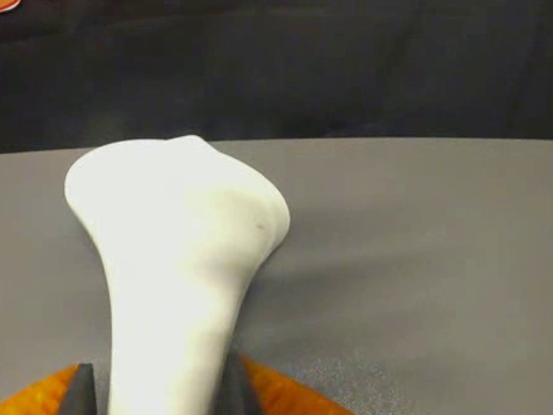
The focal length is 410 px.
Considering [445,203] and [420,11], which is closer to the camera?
[445,203]

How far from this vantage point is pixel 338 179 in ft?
0.942

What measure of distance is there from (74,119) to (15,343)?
0.705 metres

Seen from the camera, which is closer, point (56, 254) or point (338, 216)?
point (56, 254)

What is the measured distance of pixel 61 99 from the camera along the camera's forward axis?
0.709 m

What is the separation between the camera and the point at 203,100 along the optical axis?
799 mm

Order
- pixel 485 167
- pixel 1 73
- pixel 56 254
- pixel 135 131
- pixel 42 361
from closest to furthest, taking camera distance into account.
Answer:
pixel 42 361
pixel 56 254
pixel 485 167
pixel 1 73
pixel 135 131

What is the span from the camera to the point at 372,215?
268 mm

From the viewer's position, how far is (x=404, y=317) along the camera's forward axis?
0.218 m

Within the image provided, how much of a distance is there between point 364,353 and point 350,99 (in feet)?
2.511

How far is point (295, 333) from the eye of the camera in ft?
0.678

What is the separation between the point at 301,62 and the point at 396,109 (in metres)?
0.270

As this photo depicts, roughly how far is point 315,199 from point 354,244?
0.143 feet

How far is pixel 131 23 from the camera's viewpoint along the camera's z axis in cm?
62.7

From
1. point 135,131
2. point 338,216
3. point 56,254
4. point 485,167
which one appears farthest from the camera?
point 135,131

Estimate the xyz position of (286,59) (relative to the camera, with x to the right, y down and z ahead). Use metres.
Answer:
(0.034, -0.327, 0.766)

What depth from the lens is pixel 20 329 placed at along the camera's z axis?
18.4 cm

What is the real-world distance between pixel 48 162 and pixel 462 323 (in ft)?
1.025

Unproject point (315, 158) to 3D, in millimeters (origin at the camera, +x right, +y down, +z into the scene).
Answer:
(30, -40, 300)

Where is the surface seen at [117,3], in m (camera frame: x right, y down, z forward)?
(-0.246, -0.407, 0.588)

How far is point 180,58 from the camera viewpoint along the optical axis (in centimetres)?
71.2

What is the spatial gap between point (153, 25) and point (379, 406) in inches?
28.25

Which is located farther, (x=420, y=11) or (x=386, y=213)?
(x=420, y=11)
